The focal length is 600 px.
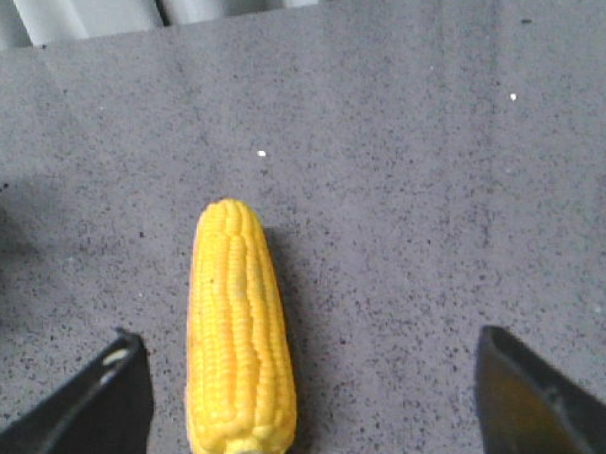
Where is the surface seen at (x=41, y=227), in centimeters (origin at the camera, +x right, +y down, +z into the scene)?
(-18.9, 0.0, 43.9)

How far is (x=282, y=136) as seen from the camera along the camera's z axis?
0.469 metres

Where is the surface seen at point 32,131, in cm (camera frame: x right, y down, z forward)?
(-24.0, -8.5, 53.8)

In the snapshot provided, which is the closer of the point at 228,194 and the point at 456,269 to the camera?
the point at 456,269

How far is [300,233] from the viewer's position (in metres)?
0.388

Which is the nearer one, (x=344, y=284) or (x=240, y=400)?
(x=240, y=400)

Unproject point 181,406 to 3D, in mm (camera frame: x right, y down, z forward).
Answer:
(-62, 92, 313)

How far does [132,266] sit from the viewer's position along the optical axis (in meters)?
0.393

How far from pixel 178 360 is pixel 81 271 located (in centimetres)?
10.9

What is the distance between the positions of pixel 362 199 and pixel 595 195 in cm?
14.3

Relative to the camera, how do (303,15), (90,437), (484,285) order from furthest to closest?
1. (303,15)
2. (484,285)
3. (90,437)

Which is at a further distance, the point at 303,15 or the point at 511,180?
the point at 303,15

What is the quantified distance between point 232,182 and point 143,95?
17.4 cm

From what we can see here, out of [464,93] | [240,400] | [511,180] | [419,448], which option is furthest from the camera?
[464,93]

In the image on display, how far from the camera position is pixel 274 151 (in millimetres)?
458

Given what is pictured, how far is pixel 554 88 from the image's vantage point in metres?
0.454

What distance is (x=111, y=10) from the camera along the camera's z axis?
0.642 metres

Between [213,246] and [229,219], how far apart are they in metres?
0.024

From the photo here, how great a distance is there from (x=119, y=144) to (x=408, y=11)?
30.5cm

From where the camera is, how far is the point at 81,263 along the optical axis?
40.4 cm

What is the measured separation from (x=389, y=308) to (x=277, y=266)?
76 millimetres

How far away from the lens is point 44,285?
1.295 feet

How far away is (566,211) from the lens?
1.193ft
